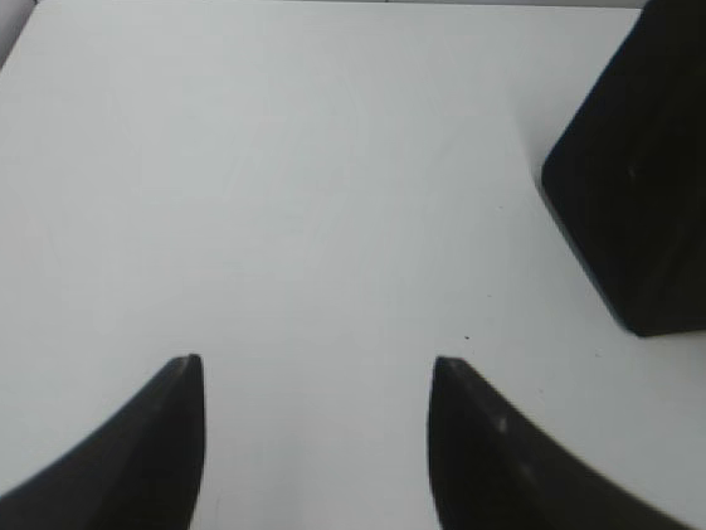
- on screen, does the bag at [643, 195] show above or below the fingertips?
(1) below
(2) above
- (2) above
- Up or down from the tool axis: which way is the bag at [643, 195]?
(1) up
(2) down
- (2) down
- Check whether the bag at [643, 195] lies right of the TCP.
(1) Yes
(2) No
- (1) Yes
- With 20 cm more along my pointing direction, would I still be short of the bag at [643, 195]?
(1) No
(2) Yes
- (2) Yes
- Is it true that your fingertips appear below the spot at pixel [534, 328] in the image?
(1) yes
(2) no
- (1) yes
